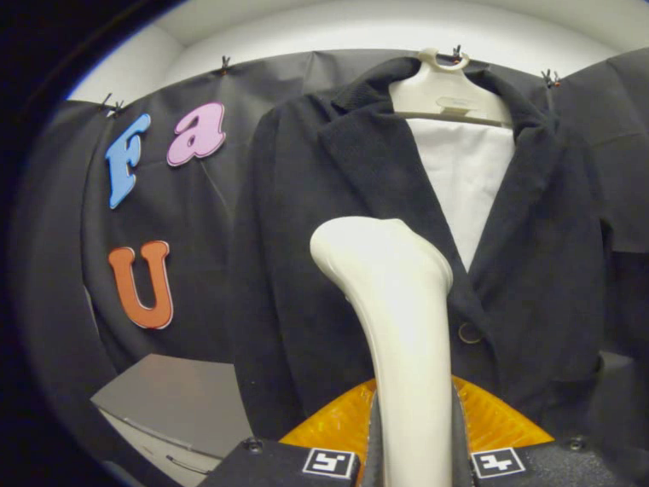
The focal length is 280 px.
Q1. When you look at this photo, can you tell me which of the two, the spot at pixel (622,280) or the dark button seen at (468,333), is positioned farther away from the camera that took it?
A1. spot at pixel (622,280)

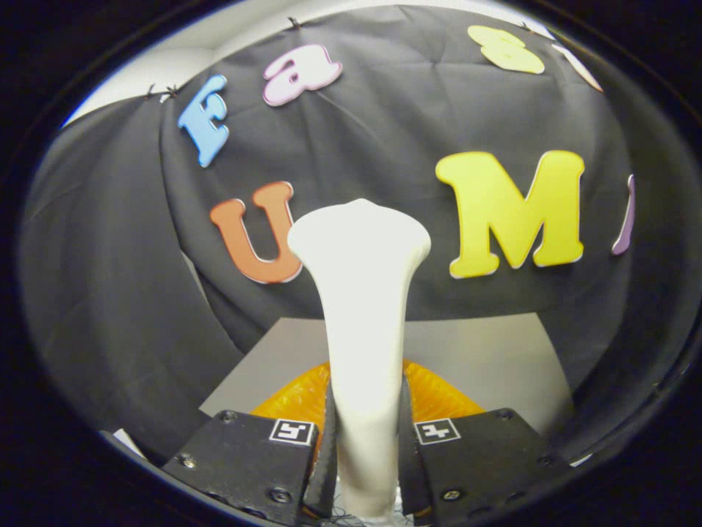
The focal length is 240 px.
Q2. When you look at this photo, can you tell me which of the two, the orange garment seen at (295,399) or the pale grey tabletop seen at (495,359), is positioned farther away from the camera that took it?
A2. pale grey tabletop

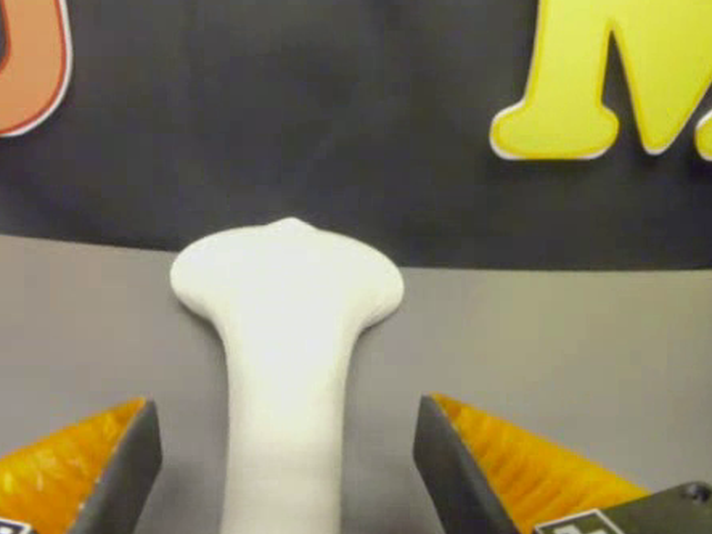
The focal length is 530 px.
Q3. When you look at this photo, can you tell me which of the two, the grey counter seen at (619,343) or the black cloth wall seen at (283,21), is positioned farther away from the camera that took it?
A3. black cloth wall

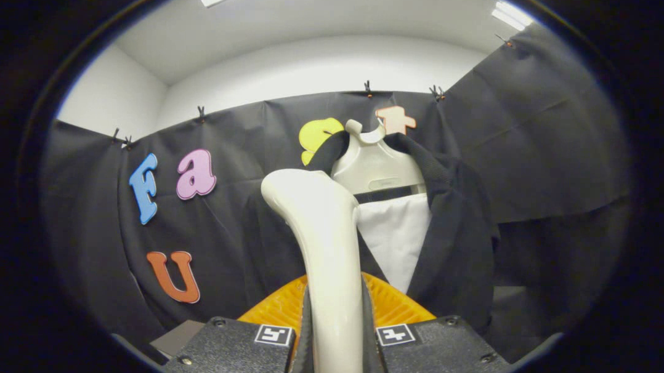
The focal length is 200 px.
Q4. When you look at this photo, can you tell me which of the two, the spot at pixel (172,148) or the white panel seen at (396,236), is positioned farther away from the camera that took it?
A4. spot at pixel (172,148)

